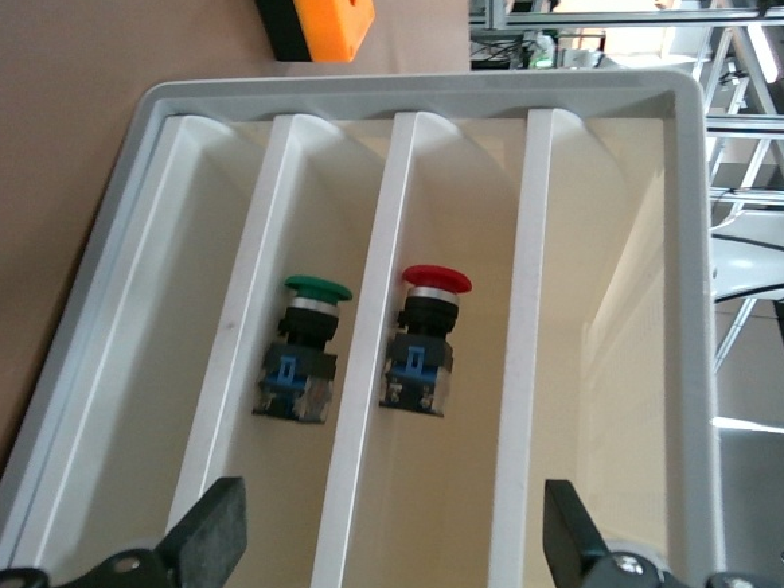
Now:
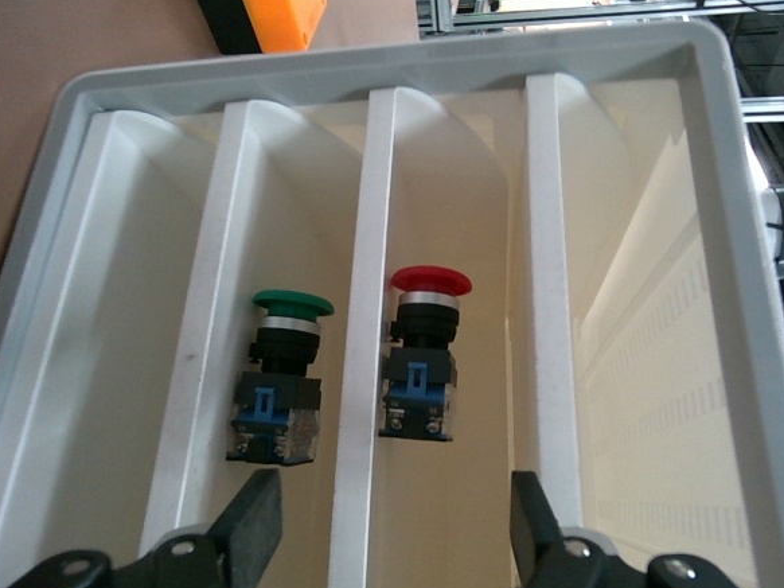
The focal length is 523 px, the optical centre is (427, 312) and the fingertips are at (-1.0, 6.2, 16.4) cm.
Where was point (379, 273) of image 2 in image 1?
[387, 270]
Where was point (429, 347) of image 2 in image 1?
[428, 335]
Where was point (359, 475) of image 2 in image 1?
[355, 438]
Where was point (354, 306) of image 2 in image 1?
[364, 296]
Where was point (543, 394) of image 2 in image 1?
[508, 379]
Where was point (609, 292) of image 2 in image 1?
[610, 300]
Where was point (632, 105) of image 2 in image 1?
[625, 138]
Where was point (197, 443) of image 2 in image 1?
[230, 396]
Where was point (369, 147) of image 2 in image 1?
[389, 162]
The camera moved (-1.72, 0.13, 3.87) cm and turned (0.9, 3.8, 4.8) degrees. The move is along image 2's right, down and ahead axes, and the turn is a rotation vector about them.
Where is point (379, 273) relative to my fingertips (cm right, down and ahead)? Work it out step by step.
Same point in image 1: (387, 270)
Lens distortion: small
Corrected for the turn = (387, 270) rotated by (-0.9, -3.8, -4.8) degrees = (349, 283)
Parallax in x = 349 - 379 = -30 px
Pixels from centre = 349 - 427 = -78 px
Depth = (focal length * move right - pixels from centre * move ahead) / parallax = (523 * (-1.72) - (-78) * 3.87) / (-30) = (-899.56 - (-301.86)) / (-30) = -597.7 / (-30) = 19.9 cm
Right of the camera = (x - centre x) * depth / focal length = (379 - 427) * 19.9 / 523 = -1.8 cm
Down from the camera = (y - centre y) * depth / focal length = (273 - 312) * 19.9 / 523 = -1.5 cm
From the fingertips = (right, down, depth) - fingertips = (-1.8, -1.5, 19.9) - (-1.0, 6.2, 16.4) = (-0.8, -7.7, 3.5) cm
Between the fingers? no
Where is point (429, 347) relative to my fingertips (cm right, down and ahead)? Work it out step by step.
Same point in image 1: (428, 335)
Lens distortion: small
Corrected for the turn = (428, 335) rotated by (-0.9, -3.8, -4.8) degrees = (396, 345)
Parallax in x = 396 - 429 = -33 px
Pixels from centre = 396 - 427 = -31 px
Depth = (focal length * move right - pixels from centre * move ahead) / parallax = (523 * (-1.72) - (-31) * 3.87) / (-33) = (-899.56 - (-119.97)) / (-33) = -779.59 / (-33) = 23.6 cm
Right of the camera = (x - centre x) * depth / focal length = (429 - 427) * 23.6 / 523 = 0.1 cm
Down from the camera = (y - centre y) * depth / focal length = (347 - 312) * 23.6 / 523 = 1.6 cm
From the fingertips = (right, down, depth) - fingertips = (0.1, 1.6, 23.6) - (-1.0, 6.2, 16.4) = (1.1, -4.6, 7.2) cm
Between the fingers? no
